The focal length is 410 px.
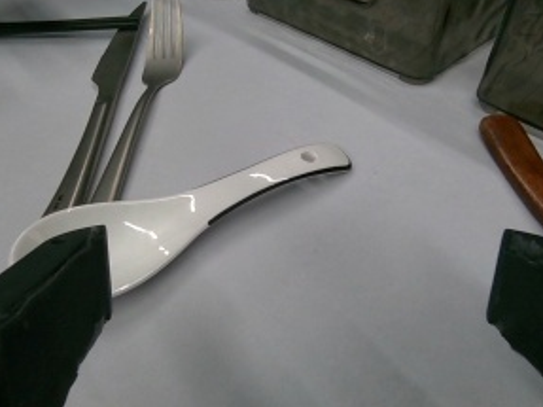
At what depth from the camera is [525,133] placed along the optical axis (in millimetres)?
176

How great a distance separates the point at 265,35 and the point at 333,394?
218 mm

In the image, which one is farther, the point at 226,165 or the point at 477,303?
the point at 226,165

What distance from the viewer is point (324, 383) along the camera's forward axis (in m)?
0.122

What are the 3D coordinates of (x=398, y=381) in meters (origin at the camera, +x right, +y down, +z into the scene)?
(0.037, 0.052, 0.121)

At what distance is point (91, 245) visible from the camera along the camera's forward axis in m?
0.074

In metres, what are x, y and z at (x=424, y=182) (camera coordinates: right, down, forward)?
(0.062, -0.008, 0.171)

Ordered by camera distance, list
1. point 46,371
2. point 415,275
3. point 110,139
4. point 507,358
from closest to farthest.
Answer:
point 46,371
point 507,358
point 415,275
point 110,139

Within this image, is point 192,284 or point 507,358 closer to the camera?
point 507,358

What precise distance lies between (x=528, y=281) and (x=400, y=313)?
63 millimetres

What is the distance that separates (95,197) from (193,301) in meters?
0.070

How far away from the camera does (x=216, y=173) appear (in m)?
0.184

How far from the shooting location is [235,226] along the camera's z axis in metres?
0.164

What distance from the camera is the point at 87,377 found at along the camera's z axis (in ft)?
0.421

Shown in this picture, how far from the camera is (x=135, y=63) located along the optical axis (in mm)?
254

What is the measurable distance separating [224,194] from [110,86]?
4.87 inches

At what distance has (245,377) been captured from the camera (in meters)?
0.125

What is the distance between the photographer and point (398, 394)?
11.8cm

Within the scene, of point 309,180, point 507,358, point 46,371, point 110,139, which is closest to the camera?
point 46,371

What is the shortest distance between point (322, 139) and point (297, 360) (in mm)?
104

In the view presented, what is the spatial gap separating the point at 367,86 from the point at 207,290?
13.8cm

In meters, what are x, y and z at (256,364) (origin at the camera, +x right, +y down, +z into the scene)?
(-0.005, 0.050, 0.127)

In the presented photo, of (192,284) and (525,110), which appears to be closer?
(192,284)
